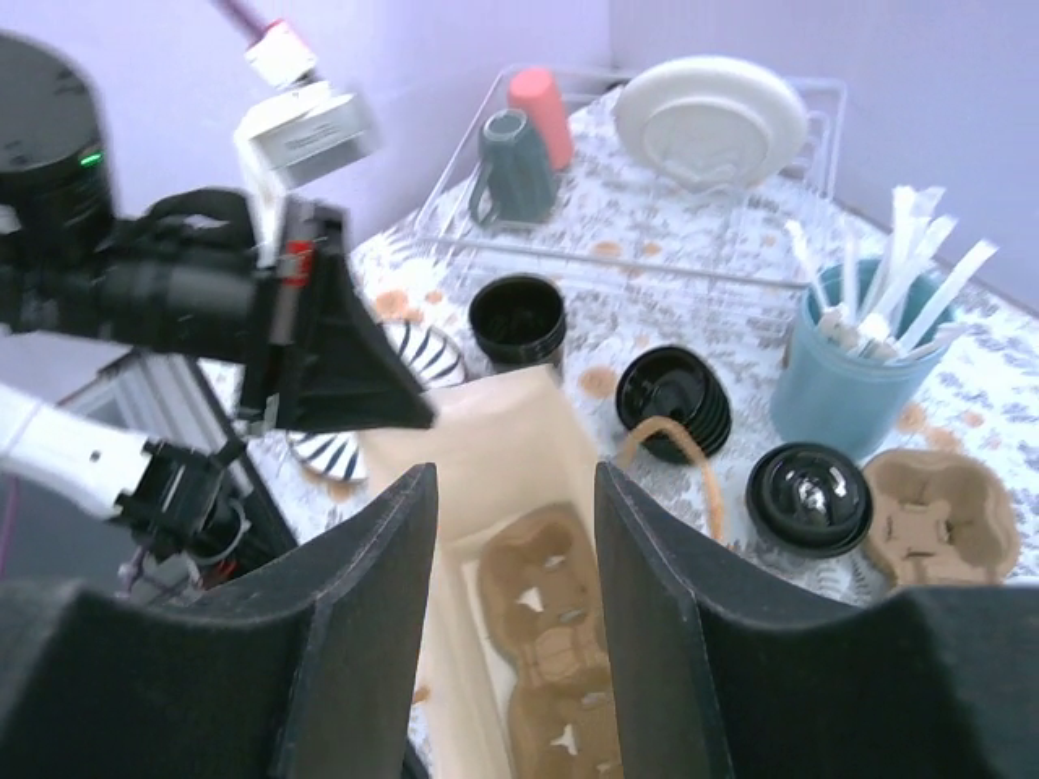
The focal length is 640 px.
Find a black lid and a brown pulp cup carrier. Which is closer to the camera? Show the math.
Black lid: pixel (809, 502), depth ≈ 45.8 cm
Brown pulp cup carrier: pixel (944, 528), depth ≈ 51.4 cm
Comparison: 45.8 < 51.4
Answer: black lid
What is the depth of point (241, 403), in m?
0.282
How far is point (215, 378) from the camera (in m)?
0.760
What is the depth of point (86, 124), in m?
0.202
